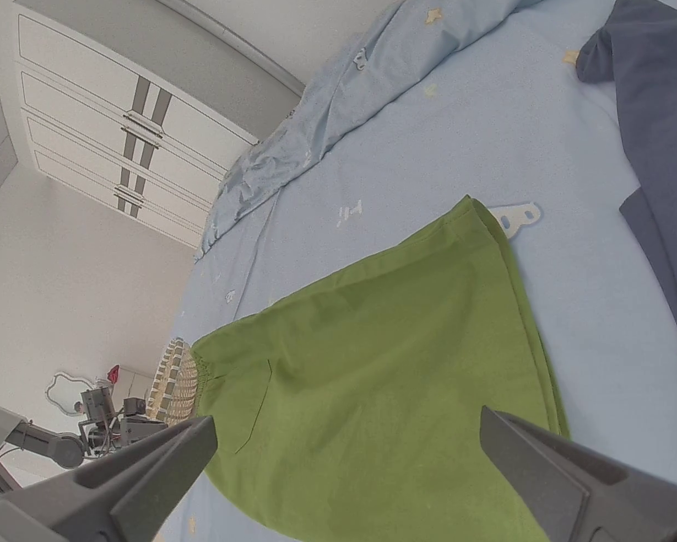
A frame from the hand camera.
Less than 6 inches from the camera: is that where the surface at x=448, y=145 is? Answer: No
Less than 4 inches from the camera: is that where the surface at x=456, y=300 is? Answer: No
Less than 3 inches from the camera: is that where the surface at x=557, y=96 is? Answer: No
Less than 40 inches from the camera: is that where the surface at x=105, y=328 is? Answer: No
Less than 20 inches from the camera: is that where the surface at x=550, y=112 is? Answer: Yes
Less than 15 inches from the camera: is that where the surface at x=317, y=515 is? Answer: Yes
